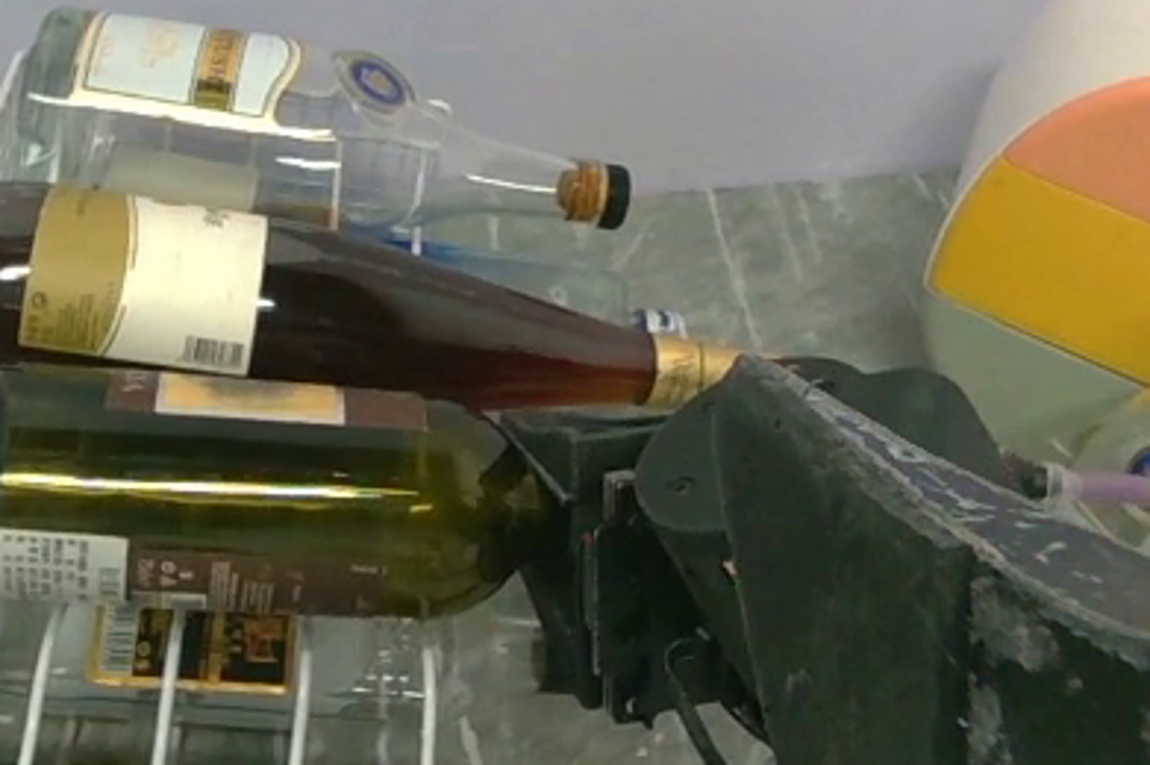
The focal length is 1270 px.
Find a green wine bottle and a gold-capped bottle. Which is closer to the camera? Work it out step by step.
Green wine bottle: at (207, 495), depth ≈ 38.6 cm
Gold-capped bottle: at (113, 278), depth ≈ 44.6 cm
Depths: 38.6 < 44.6
Closer to the camera: green wine bottle
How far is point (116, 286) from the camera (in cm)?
44.6
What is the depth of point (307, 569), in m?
0.392
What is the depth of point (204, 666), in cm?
45.2
